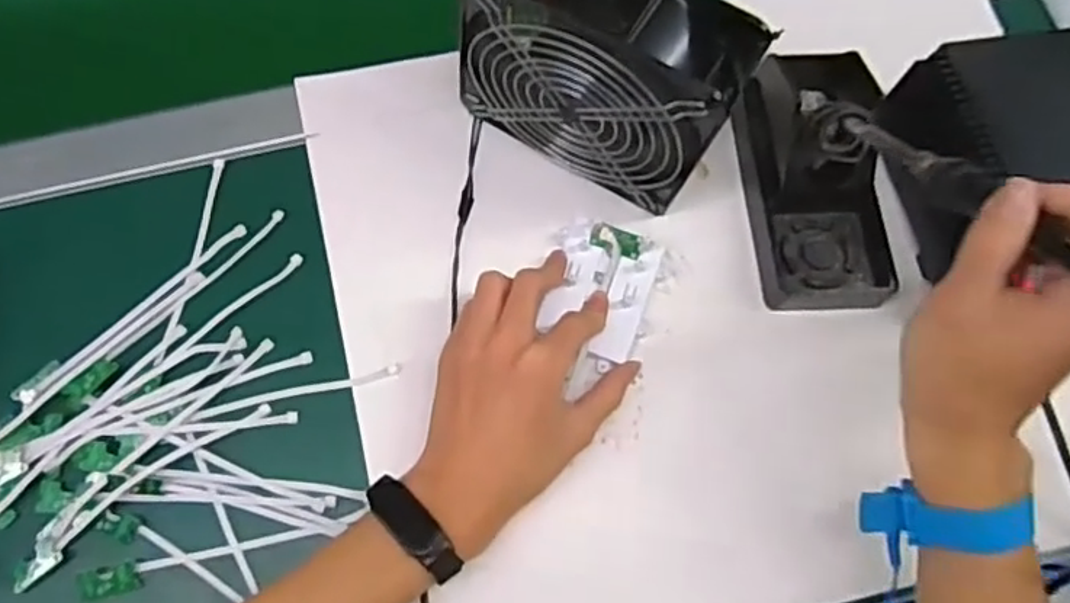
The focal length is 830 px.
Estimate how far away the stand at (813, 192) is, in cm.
50.6
